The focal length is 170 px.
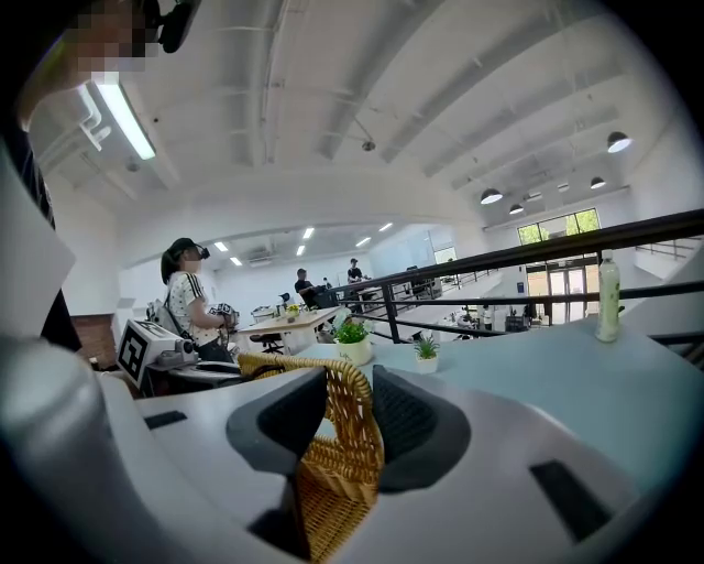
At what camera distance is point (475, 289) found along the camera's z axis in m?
4.159

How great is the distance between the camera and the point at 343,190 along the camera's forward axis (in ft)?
9.739

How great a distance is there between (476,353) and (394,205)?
3709mm

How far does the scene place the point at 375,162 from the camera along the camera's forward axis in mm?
3202

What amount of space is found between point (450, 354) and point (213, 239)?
311.3 centimetres

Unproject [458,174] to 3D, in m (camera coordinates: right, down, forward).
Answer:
(2.937, -3.081, 3.591)

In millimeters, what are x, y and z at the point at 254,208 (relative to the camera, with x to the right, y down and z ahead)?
(-1570, -1287, 2370)

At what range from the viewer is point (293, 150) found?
2.338 metres

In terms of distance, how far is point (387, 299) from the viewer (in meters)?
1.474

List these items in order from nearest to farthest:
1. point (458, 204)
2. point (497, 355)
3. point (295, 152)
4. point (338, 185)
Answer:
point (497, 355), point (295, 152), point (338, 185), point (458, 204)

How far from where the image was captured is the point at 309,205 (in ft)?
8.889

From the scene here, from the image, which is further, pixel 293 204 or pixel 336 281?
pixel 336 281

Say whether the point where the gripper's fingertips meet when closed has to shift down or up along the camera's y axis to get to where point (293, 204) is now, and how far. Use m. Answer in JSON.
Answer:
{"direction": "up", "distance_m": 1.472}

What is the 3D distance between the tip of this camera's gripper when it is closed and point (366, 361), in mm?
451

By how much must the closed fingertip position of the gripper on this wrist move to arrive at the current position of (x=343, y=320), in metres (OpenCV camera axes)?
(-0.015, 0.050, 0.412)

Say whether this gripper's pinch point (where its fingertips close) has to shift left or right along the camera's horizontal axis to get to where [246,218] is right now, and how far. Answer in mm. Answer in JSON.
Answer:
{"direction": "left", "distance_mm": 1662}

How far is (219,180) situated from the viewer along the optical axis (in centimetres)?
211.4

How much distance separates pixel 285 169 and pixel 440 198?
4.033m

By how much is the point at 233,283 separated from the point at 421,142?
21.973 ft

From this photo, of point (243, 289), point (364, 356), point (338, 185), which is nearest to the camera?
point (364, 356)

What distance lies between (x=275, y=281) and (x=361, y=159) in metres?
4.501

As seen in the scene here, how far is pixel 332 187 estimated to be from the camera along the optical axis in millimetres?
2880

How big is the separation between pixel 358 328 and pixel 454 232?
5.460 meters

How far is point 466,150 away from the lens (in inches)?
106.49

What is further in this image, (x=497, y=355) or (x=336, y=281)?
(x=336, y=281)

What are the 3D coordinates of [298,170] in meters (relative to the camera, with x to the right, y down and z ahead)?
(-0.944, -2.128, 2.602)

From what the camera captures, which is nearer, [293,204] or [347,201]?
[293,204]
